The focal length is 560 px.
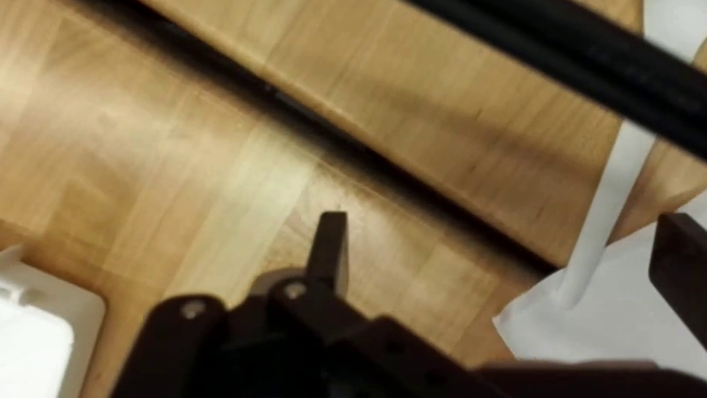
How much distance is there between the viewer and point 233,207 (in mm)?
215

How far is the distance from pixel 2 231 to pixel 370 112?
6.09 inches

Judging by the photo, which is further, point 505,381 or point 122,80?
point 122,80

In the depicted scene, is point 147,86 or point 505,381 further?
point 147,86

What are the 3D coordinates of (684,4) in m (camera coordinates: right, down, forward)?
(0.108, -0.063, 0.171)

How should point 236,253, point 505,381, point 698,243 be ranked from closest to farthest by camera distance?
point 505,381 → point 698,243 → point 236,253

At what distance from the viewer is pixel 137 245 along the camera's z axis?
0.226 meters

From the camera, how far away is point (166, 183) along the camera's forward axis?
21.8 cm

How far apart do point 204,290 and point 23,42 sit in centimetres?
11.3

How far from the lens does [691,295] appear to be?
0.135 m

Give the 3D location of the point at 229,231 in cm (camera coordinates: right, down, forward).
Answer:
(-4.7, 1.2, 21.8)

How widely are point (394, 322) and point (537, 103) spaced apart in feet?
0.388

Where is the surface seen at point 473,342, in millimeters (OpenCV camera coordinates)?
(46, 54, 212)

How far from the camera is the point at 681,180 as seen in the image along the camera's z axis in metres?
0.184

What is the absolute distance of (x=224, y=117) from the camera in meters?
0.208

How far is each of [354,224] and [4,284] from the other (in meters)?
0.123

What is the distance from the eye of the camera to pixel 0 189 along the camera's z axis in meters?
0.229

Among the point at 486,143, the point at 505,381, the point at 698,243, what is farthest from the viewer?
the point at 486,143

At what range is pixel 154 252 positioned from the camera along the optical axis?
0.740 feet

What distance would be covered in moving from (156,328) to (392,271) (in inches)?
4.64

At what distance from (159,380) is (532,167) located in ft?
0.468

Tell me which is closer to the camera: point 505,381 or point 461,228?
point 505,381

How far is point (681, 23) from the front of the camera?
172 mm
